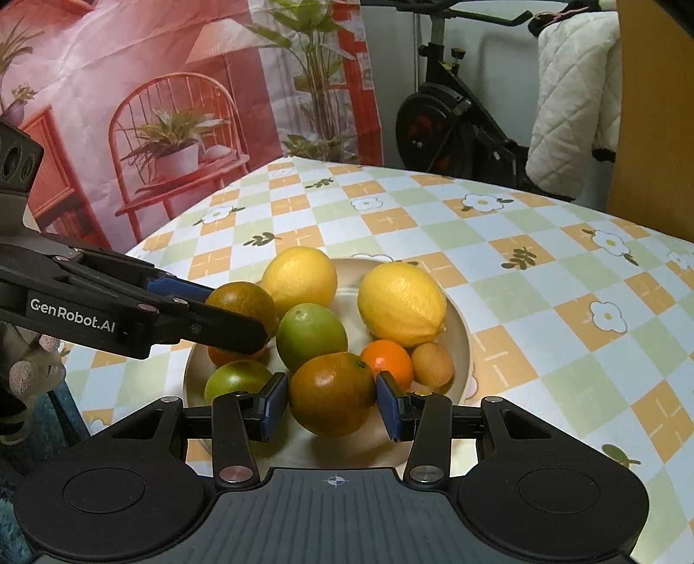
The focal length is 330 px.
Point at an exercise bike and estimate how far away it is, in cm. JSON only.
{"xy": [446, 134], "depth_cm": 106.8}
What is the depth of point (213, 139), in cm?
86.4
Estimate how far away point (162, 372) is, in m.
0.252
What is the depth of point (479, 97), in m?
1.121
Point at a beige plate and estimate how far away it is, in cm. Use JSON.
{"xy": [295, 447], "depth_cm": 17.9}
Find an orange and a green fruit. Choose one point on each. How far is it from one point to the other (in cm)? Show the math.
Orange: at (381, 355), depth ≈ 18.9 cm
Green fruit: at (309, 332), depth ≈ 18.6 cm
Gap in the image plane ≈ 4.5 cm
Depth gap = 18.9 - 18.6 = 0.3 cm
Distance = sqrt(gap in the image plane^2 + depth gap^2) = sqrt(4.5^2 + 0.3^2) = 4.5 cm
